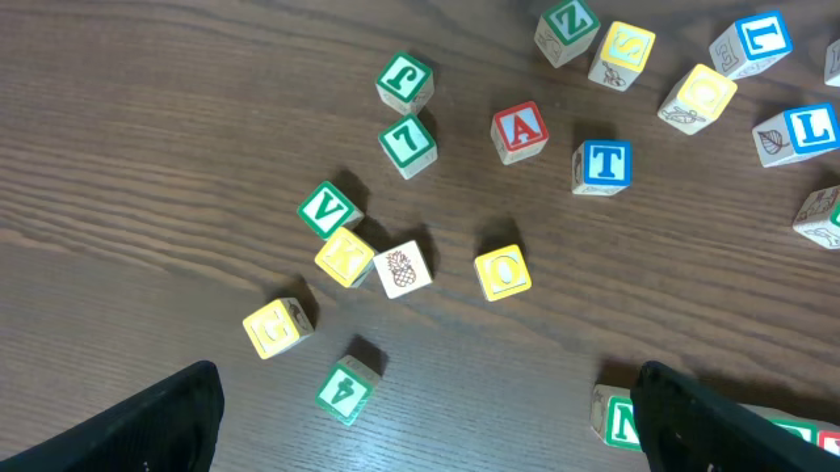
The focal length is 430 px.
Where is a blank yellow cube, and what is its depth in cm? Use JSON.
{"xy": [278, 327], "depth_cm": 28.0}
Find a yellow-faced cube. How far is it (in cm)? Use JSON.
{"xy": [500, 266], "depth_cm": 27.5}
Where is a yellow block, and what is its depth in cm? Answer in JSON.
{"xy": [628, 39], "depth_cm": 28.6}
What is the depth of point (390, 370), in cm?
30.2
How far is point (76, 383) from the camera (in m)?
0.32
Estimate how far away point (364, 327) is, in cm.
30.7
